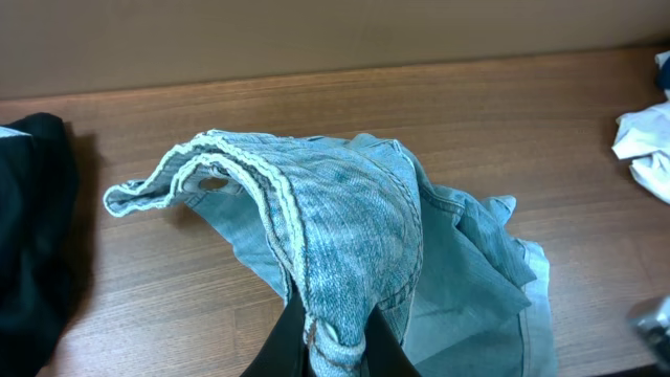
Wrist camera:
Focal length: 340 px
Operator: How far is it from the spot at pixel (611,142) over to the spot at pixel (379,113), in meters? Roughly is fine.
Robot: Roughly 0.33 m in a straight line.
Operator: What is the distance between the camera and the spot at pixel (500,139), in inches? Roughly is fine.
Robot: 18 in.
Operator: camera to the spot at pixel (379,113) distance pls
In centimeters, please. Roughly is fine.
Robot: Estimated at 45 cm.
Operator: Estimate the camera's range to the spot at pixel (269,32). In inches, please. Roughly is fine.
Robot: About 15 in from the camera.
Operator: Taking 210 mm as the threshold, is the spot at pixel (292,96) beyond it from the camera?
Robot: Yes.
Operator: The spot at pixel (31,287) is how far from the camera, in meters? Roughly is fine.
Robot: 0.29 m.
